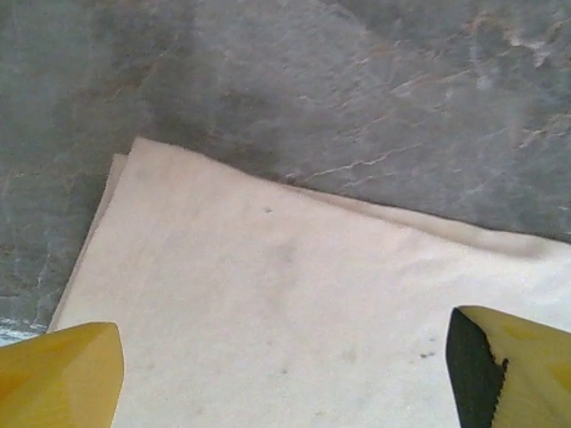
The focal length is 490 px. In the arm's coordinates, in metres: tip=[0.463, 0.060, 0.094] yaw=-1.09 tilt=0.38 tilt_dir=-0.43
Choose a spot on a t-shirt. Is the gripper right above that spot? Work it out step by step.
T-shirt: at (296, 312)
Spot straight below the gripper: (217, 208)
Gap right in the image ~ 0.027 m
Gap up in the image ~ -0.043 m
Image right, in the arm's axes = (cos(yaw), sin(yaw)) = (cos(-1.09), sin(-1.09)) = (0.462, -0.887)
Image up, in the arm's axes = (-sin(yaw), cos(yaw)) = (0.887, 0.462)
Move = gap right * image right + gap up * image up = 0.027 * (0.462, -0.887) + (-0.043) * (0.887, 0.462) = (-0.026, -0.044) m
Goal = tip + move = (0.463, 0.060) + (-0.026, -0.044) = (0.437, 0.016) m
Length of the move = sqrt((-0.026)**2 + (-0.044)**2) = 0.051 m
Lined up (within 0.02 m)? 0.051 >= 0.02, so no
